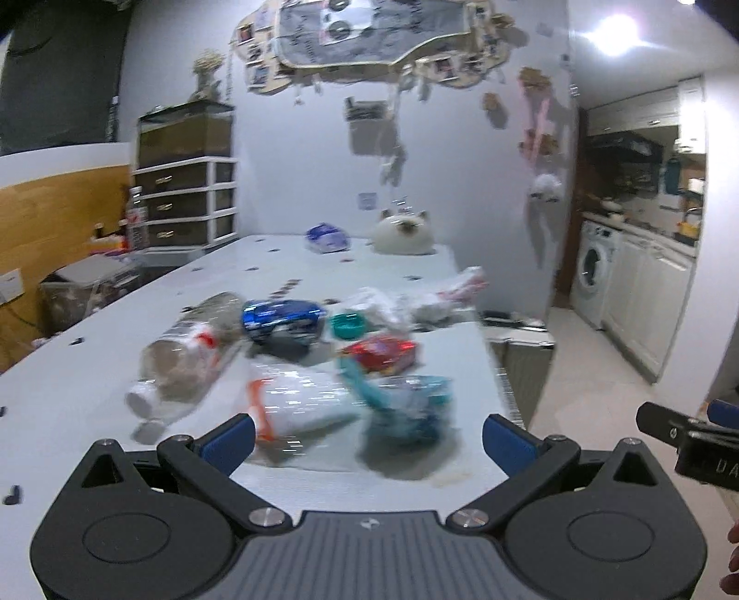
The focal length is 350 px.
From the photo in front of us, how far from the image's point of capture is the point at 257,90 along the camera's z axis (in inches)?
36.27

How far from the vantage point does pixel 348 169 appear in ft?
3.361

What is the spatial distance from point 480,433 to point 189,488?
0.276 m

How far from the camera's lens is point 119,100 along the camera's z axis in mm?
923

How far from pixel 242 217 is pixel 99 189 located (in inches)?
24.73

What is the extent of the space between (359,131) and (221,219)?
53.2cm

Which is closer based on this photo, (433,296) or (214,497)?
(214,497)

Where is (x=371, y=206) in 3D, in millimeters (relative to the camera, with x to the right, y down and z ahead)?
(7, -428, 1069)

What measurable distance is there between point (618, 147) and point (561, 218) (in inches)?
81.27

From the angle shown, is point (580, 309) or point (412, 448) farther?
point (580, 309)

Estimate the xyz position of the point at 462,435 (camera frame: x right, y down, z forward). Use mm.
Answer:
(85, 89, 297)

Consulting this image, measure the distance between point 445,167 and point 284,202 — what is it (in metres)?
0.549

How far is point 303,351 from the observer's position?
42.6 cm

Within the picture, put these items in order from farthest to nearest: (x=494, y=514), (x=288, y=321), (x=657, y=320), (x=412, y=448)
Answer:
(x=657, y=320) → (x=288, y=321) → (x=412, y=448) → (x=494, y=514)

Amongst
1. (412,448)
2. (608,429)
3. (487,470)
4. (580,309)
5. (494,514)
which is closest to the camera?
(494,514)

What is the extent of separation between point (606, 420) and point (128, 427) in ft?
6.053

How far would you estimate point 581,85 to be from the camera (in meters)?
1.752

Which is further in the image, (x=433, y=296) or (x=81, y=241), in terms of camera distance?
(x=81, y=241)

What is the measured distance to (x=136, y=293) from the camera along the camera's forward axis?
609 millimetres

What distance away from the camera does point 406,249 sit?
908 millimetres

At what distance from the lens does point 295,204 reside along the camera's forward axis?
109.6cm

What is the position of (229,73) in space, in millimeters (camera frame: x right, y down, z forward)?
(-502, -952, 892)

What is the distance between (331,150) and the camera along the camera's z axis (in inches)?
39.42
